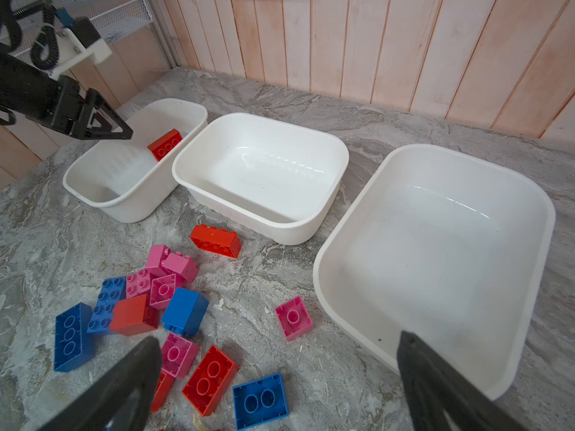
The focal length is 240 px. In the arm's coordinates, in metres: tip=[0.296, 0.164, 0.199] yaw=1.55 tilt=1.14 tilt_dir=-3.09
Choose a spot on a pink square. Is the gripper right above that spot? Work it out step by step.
Pink square: at (293, 316)
Going straight down, the gripper lands at: (302, 388)
Error right in the picture ≈ -0.005 m
Error up in the picture ≈ 0.060 m
Picture right, in the arm's axes = (cos(yaw), sin(yaw)) = (cos(1.55), sin(1.55)) = (0.021, 1.000)
Picture up, in the arm's axes = (-sin(yaw), cos(yaw)) = (-1.000, 0.021)
Move = error right · picture right + error up · picture up = -0.005 · (0.021, 1.000) + 0.060 · (-1.000, 0.021) = (-0.060, -0.004) m
Target = tip + move = (0.296, 0.164) + (-0.060, -0.004) = (0.236, 0.160) m
Length of the move = √((-0.060)² + (-0.004)²) = 0.060 m
Lined up (within 0.02 m)? 0.060 ≥ 0.02, so no
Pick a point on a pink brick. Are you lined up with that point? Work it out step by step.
Pink brick: at (178, 264)
Going straight down, the gripper lands at: (302, 388)
Error right in the picture ≈ -0.147 m
Error up in the picture ≈ 0.124 m
Picture right, in the arm's axes = (cos(yaw), sin(yaw)) = (cos(1.55), sin(1.55)) = (0.021, 1.000)
Picture up, in the arm's axes = (-sin(yaw), cos(yaw)) = (-1.000, 0.021)
Move = error right · picture right + error up · picture up = -0.147 · (0.021, 1.000) + 0.124 · (-1.000, 0.021) = (-0.127, -0.144) m
Target = tip + move = (0.296, 0.164) + (-0.127, -0.144) = (0.169, 0.020) m
Length of the move = √((-0.127)² + (-0.144)²) = 0.192 m
Lined up (within 0.02 m)? 0.192 ≥ 0.02, so no
